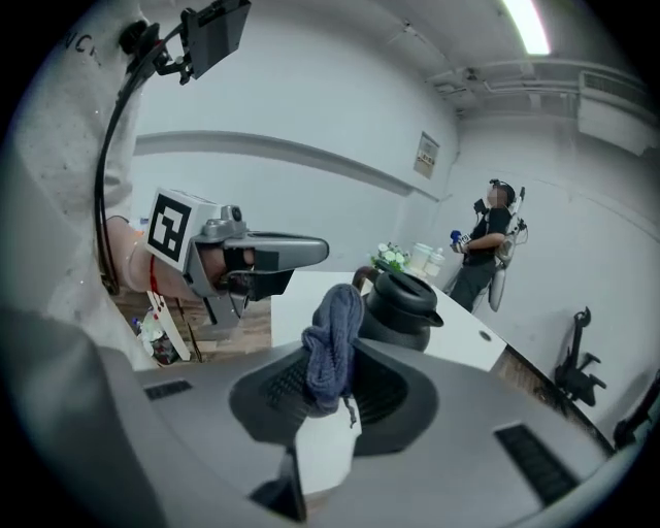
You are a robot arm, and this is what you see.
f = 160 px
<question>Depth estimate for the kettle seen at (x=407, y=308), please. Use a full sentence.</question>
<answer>The camera is separated from the kettle seen at (x=407, y=308) by 17.1 centimetres.</answer>
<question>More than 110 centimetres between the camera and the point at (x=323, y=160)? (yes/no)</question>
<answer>yes</answer>
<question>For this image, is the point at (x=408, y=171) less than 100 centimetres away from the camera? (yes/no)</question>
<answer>no</answer>
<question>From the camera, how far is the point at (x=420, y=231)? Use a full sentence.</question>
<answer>Looking through the camera, the point at (x=420, y=231) is about 245.2 centimetres away.</answer>
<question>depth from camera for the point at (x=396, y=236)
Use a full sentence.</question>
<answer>Seen from the camera, the point at (x=396, y=236) lies at a depth of 229.7 centimetres.</answer>
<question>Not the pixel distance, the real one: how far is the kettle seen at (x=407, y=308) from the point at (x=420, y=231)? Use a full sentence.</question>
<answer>distance from the kettle seen at (x=407, y=308) to the point at (x=420, y=231) is roughly 274.2 centimetres</answer>
